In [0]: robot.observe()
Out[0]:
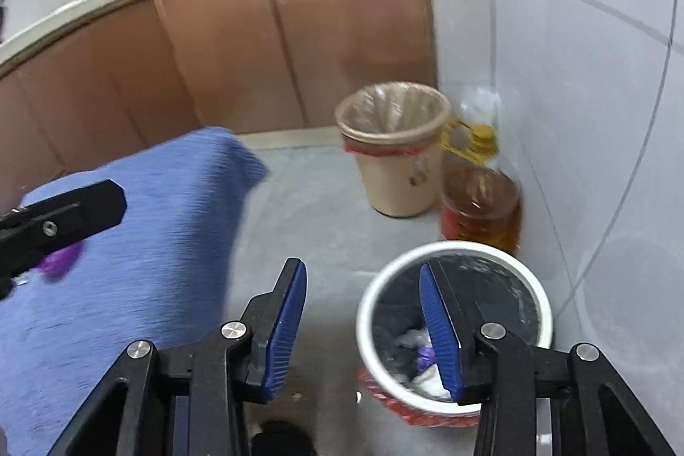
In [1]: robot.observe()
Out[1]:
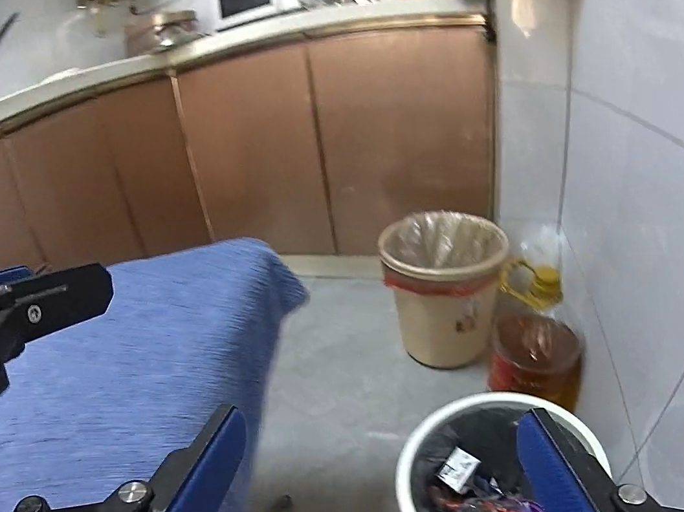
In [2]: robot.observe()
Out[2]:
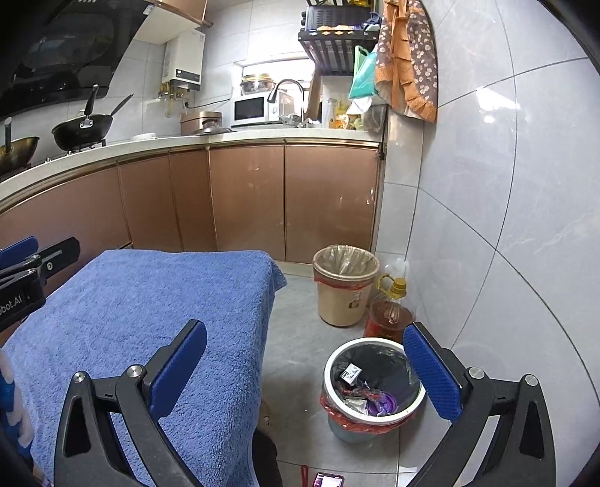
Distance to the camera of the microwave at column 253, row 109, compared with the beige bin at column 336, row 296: farther.
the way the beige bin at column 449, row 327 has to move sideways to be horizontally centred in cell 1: left.
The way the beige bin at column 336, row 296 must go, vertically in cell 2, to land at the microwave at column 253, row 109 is up.
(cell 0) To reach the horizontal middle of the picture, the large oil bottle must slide left.
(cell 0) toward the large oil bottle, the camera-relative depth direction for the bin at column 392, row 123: closer
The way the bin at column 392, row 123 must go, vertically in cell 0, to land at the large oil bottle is down.
